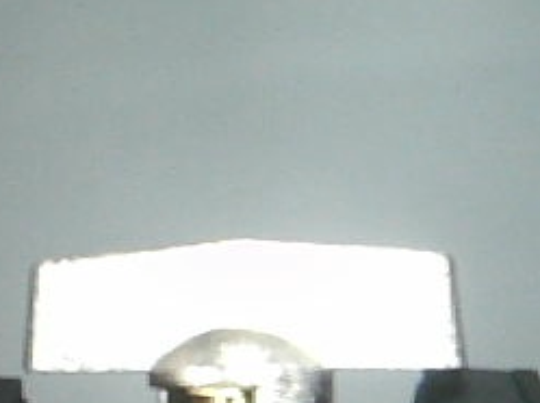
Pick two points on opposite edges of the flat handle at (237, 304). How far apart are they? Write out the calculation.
Actual span ≈ 5.6 cm
Endpoints: (30, 306), (453, 303)
Span in the image = √((453 − 30)² + (306 − 303)²) = 423 px
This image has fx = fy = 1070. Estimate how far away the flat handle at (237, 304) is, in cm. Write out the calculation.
Depth = focal length × actual span / span in the image = 1070 × 5.6 / 423 = 14.2 cm
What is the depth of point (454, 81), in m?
1.627
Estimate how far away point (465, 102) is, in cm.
160.6
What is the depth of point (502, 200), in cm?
147.7
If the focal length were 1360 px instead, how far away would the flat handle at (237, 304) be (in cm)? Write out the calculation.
Depth = focal length × actual span / span in the image = 1360 × 5.6 / 423 = 18.0 cm
